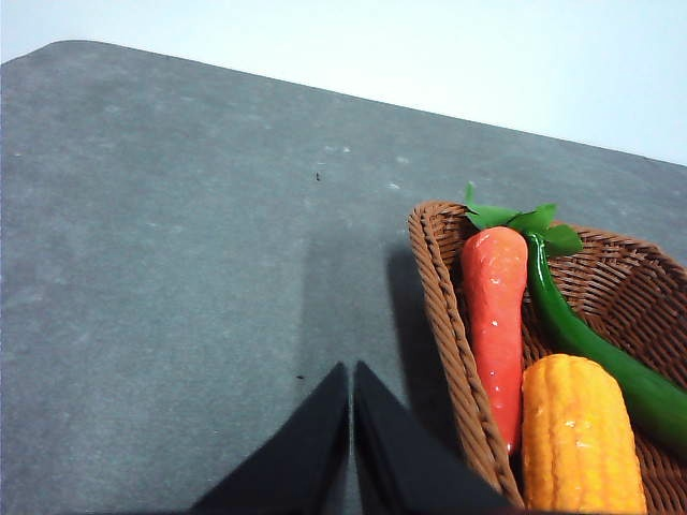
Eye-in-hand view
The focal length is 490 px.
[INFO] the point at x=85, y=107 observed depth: 19 inches
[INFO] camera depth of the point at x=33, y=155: 15 inches
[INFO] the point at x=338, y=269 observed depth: 14 inches
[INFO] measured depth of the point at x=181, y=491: 8 inches
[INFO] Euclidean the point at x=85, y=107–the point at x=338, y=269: 13 inches
